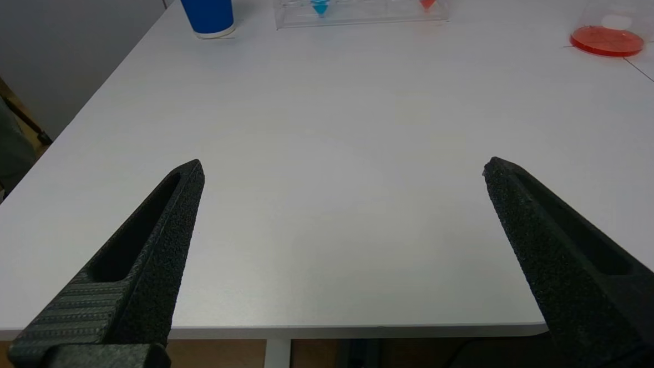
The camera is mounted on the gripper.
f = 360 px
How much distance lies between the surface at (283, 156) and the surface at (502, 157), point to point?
Straight line: 7.5 inches.

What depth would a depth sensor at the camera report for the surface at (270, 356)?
Approximately 9.5 inches.

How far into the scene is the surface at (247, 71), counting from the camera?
It's about 17.1 inches away.

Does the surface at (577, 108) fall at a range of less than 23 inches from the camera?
yes

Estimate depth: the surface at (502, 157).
12.2 inches or so.

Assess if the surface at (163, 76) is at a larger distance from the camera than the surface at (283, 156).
yes

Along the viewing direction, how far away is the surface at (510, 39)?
17.9 inches or so.

